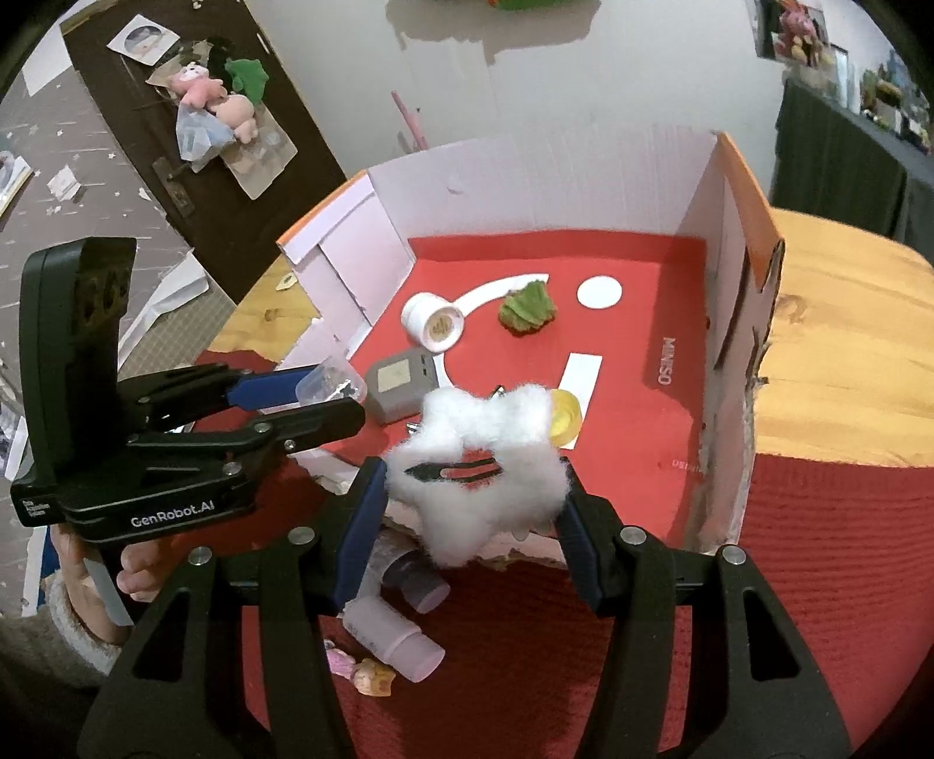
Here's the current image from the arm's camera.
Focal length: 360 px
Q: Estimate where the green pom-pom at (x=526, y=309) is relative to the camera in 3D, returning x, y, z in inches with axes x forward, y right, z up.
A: (8.7, 1.5, 1.6)
